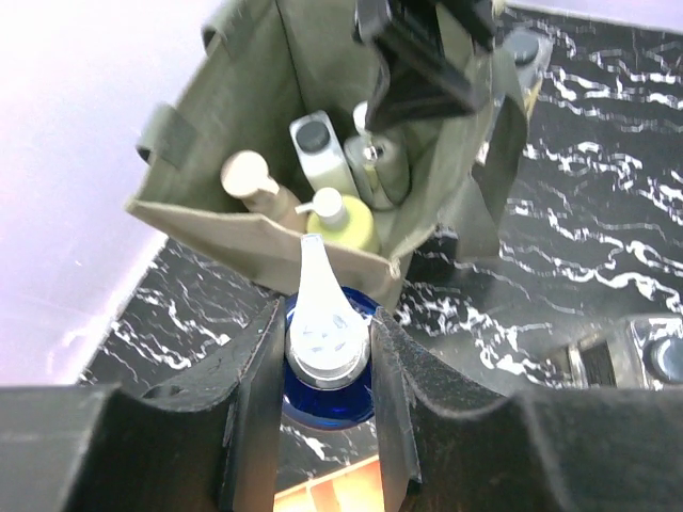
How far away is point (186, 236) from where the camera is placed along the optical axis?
1.227 feet

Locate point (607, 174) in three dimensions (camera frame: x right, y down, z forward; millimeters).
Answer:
(353, -109, 534)

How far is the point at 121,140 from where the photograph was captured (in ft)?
1.810

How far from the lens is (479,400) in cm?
7.4

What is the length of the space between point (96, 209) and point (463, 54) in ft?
1.623

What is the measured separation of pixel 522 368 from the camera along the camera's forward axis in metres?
0.482

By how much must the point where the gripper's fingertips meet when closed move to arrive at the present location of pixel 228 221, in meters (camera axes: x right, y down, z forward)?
(-0.076, -0.047, 0.164)

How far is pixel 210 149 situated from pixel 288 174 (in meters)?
0.203

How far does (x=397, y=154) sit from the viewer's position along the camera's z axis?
48.8 centimetres

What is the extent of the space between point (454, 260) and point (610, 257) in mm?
184

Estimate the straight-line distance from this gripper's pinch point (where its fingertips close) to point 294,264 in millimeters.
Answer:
252

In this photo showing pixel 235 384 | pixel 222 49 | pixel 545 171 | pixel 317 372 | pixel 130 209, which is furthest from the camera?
pixel 545 171

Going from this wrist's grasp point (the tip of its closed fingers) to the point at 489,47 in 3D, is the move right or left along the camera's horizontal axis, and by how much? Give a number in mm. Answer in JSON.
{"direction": "right", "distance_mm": 90}

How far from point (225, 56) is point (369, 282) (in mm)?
230

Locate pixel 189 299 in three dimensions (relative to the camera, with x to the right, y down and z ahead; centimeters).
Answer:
(-21.1, 5.9, 61.1)

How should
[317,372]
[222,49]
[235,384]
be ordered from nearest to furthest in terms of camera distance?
[235,384] → [317,372] → [222,49]

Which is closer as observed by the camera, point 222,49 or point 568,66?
point 222,49

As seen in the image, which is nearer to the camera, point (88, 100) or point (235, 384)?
point (235, 384)

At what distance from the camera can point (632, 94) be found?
22.10 inches

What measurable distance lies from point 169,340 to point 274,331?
53.2 centimetres

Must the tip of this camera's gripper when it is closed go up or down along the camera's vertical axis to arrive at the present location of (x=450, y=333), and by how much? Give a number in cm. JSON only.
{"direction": "down", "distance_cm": 7.2}

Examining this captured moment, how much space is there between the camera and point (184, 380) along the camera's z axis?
84 millimetres

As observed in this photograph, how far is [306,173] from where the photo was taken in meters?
0.447

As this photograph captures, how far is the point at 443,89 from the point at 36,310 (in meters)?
0.568

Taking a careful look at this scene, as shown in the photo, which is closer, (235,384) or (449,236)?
(235,384)

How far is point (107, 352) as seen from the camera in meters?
0.612

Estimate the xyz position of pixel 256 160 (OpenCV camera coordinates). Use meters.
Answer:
(-0.075, -0.096, 0.409)
